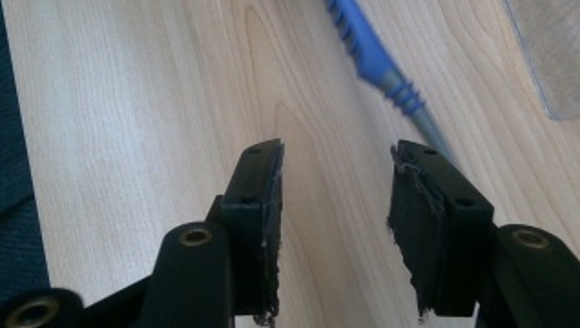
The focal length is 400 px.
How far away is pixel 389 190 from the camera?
20.3 cm

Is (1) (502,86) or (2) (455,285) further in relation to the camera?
(1) (502,86)

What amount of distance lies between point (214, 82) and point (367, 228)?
109 mm

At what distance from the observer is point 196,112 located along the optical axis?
204mm

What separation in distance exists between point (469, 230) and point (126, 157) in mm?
169

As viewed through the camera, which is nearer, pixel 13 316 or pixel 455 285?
pixel 13 316

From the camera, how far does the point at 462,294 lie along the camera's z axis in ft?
0.259

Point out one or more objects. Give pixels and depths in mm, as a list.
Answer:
- toothbrush [365,35]: 114 mm

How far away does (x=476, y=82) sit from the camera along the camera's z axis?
0.219 meters

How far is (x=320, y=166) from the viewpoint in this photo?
20.3cm

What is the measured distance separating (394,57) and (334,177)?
3.04 inches

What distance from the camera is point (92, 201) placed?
0.628ft

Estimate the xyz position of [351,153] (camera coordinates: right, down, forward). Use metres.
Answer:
(0.032, -0.005, 0.205)

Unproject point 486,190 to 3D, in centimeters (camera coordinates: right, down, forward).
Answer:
(10.4, 1.4, 20.7)

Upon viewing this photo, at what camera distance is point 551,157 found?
0.213 meters

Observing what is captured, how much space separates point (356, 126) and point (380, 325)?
0.099 metres

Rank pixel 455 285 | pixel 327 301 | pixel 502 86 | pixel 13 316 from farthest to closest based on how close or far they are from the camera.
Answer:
1. pixel 502 86
2. pixel 327 301
3. pixel 455 285
4. pixel 13 316

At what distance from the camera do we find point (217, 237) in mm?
72
